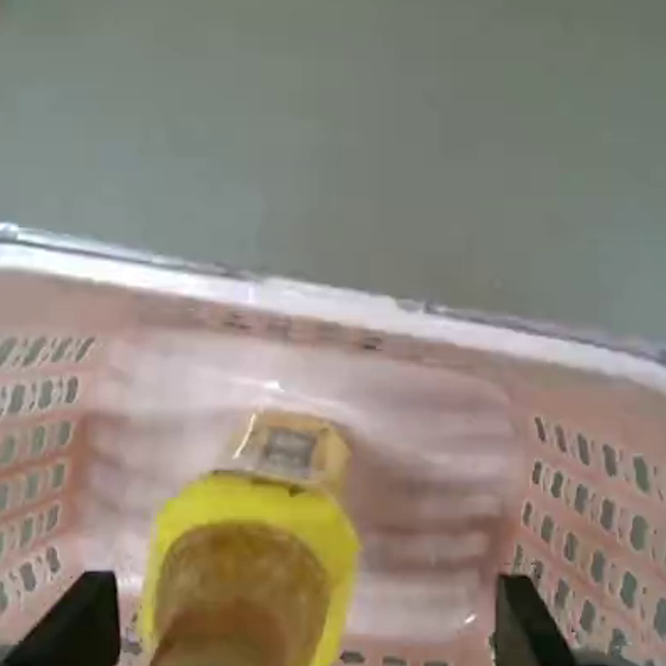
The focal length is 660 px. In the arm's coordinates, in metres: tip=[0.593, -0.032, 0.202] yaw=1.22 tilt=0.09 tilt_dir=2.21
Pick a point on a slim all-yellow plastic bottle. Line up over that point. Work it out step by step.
Slim all-yellow plastic bottle: pixel (245, 596)
Where the gripper would land: (311, 556)
Offset right in the picture ≈ -0.015 m
Offset up in the picture ≈ -0.002 m
Picture right, in the arm's axes = (cos(yaw), sin(yaw)) = (cos(1.22), sin(1.22)) = (0.344, 0.939)
Picture up, in the arm's axes = (-sin(yaw), cos(yaw)) = (-0.939, 0.344)
Move = offset right · picture right + offset up · picture up = -0.015 · (0.344, 0.939) + (-0.002) · (-0.939, 0.344) = (-0.003, -0.015) m
Goal = tip + move = (0.593, -0.032) + (-0.003, -0.015) = (0.590, -0.047) m
Length of the move = √((-0.003)² + (-0.015)²) = 0.015 m
Already lined up (within 0.02 m)? 0.015 < 0.02, so yes
